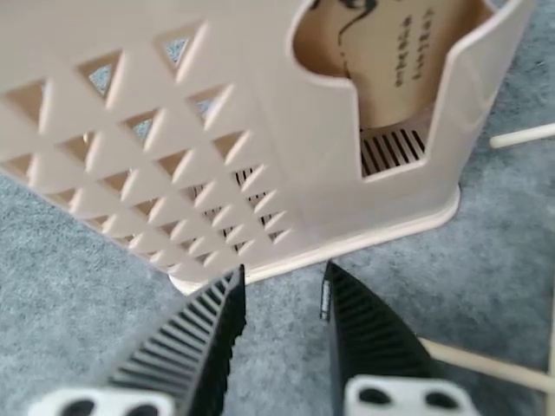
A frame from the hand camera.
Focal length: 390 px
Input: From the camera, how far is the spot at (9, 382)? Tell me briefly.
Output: Somewhere near 194 millimeters.
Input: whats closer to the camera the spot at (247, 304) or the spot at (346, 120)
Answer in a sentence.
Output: I'd say the spot at (346, 120).
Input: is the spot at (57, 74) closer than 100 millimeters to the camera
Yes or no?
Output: Yes
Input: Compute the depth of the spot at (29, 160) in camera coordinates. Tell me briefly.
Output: Approximately 94 millimeters.
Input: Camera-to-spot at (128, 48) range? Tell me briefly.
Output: 74 millimeters or so.
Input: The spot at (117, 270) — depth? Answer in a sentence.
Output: The camera is 210 millimeters from the spot at (117, 270).
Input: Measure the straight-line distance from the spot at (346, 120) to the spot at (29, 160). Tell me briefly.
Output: Around 80 millimeters, point to point.
